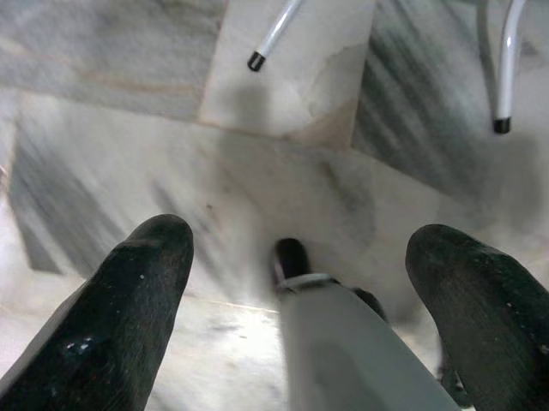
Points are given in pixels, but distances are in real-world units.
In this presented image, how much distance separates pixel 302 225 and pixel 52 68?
561mm

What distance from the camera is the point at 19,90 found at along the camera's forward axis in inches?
25.67

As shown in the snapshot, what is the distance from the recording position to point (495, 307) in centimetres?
6.5

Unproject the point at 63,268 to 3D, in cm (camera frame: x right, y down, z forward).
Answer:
(-39.1, 11.2, 63.1)

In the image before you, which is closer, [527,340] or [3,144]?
[527,340]

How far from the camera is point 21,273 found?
0.63 m

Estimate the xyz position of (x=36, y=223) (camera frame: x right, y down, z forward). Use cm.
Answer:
(-44.3, 3.1, 63.5)

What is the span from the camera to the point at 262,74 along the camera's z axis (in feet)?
2.20

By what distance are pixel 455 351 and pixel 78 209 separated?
694 mm

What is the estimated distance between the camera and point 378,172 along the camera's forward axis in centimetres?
66.9

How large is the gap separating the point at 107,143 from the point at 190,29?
0.27m

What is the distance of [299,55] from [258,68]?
89 mm

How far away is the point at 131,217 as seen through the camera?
0.64 m

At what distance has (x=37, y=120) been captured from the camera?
2.128ft

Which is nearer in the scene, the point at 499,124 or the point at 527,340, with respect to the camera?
the point at 527,340

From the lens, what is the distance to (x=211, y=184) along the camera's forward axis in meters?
0.65

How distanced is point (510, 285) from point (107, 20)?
803mm

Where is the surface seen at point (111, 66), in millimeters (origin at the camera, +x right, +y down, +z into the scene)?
(-317, -269, 661)

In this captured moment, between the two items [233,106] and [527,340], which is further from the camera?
[233,106]

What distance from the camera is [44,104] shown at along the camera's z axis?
0.65m
